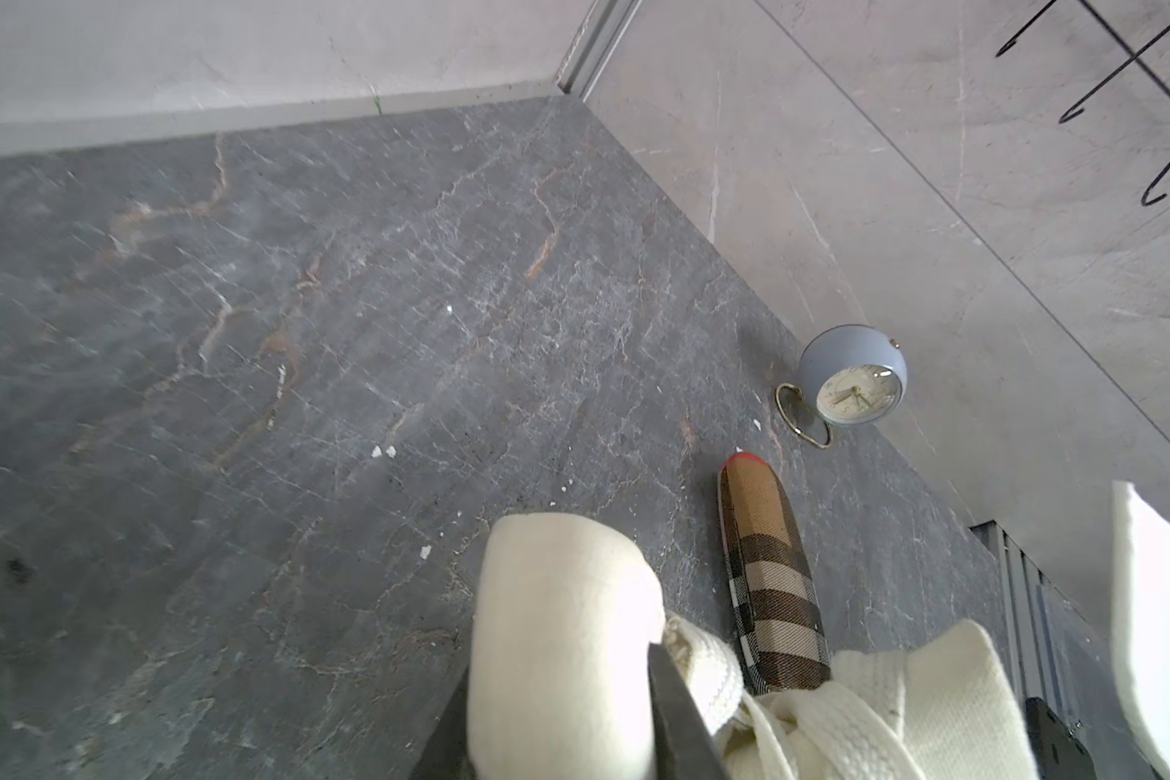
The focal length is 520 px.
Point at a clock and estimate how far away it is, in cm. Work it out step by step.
Position in the image: (851, 365)
Endpoints: (816, 337), (863, 423)
Size in the image = sqrt((863 - 816)^2 + (423 - 337)^2) = 98 px
Actual size: about 9.1 cm
Depth = focal length * actual size / size in the image = 520 * 9.1 / 98 = 48.3 cm
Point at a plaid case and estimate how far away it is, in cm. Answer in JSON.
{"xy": [780, 628], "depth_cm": 30.1}
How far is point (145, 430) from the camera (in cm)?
21.7
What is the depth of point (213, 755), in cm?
17.9
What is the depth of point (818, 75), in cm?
53.8
